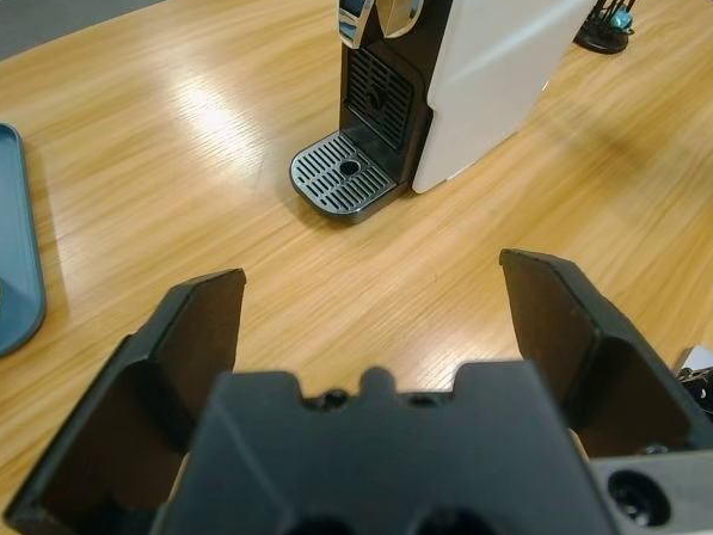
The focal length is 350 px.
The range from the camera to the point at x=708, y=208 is 393 millimeters.
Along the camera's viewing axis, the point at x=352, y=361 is 273 millimeters out.
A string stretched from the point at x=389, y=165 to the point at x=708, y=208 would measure 381 millimeters.
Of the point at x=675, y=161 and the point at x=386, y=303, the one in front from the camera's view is the point at x=386, y=303.
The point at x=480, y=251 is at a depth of 334 millimeters.
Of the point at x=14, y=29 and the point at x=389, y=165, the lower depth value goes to the point at x=389, y=165.
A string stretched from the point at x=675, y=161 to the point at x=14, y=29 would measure 2389 millimeters.
